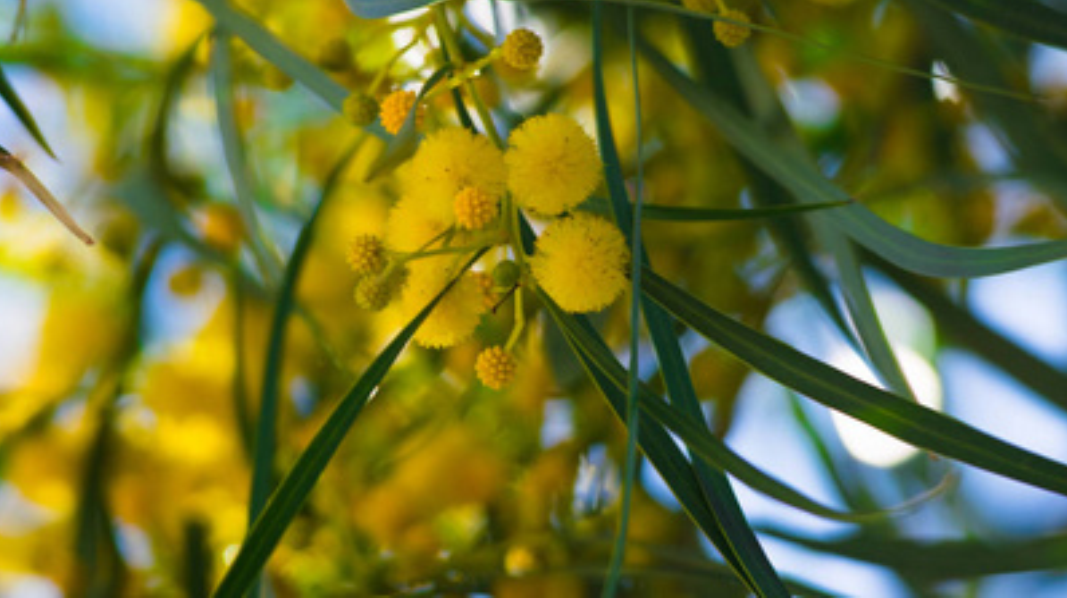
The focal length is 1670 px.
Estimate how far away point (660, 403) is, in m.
0.221
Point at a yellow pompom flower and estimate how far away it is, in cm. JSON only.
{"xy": [454, 170], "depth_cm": 21.9}
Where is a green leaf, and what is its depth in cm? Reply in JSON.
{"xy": [695, 427], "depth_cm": 22.1}
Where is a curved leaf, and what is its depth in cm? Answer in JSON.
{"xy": [234, 22], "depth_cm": 25.7}
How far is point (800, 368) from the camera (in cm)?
22.0
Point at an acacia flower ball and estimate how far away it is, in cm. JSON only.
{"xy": [550, 164], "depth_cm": 21.8}
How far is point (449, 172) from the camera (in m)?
0.220
